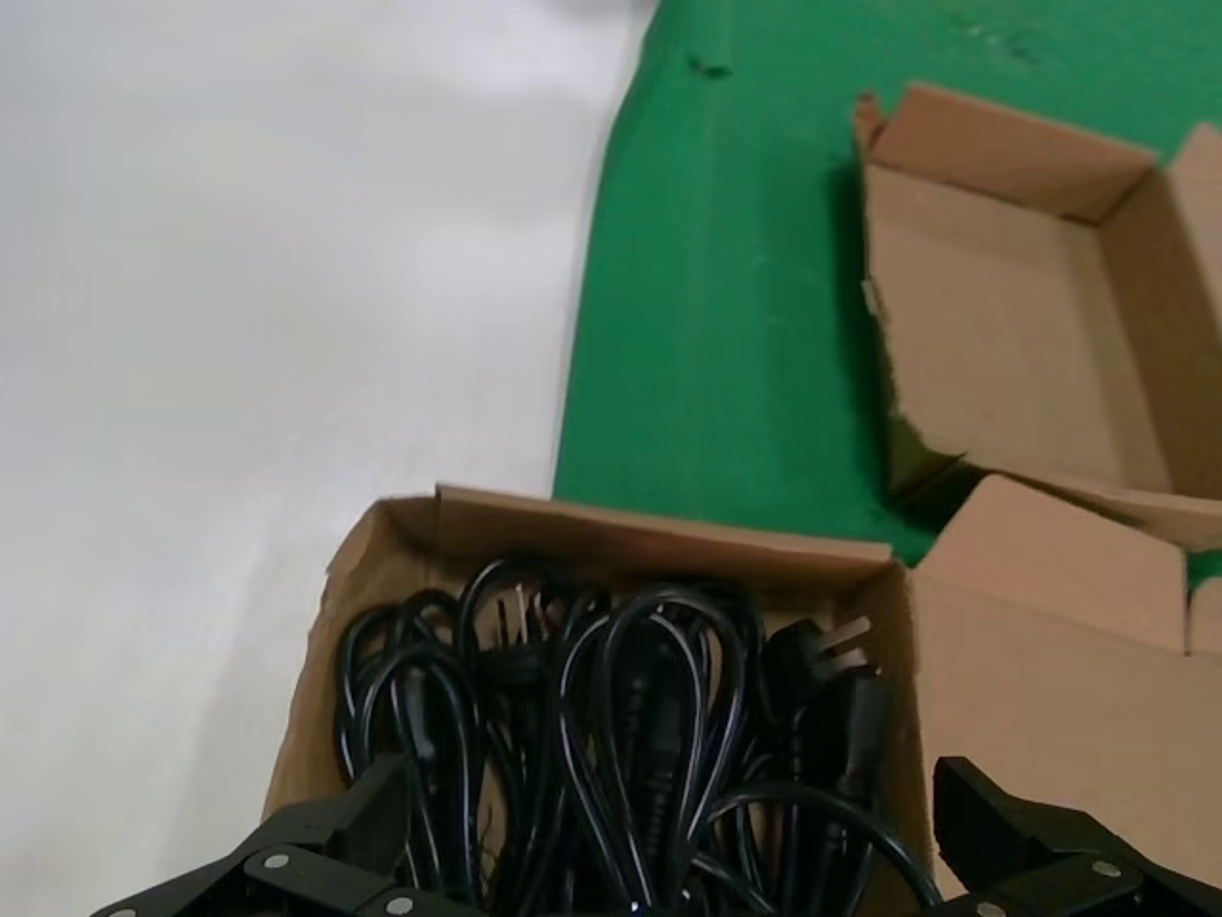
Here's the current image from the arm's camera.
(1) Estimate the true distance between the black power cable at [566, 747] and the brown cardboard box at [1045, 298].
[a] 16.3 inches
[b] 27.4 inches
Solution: [a]
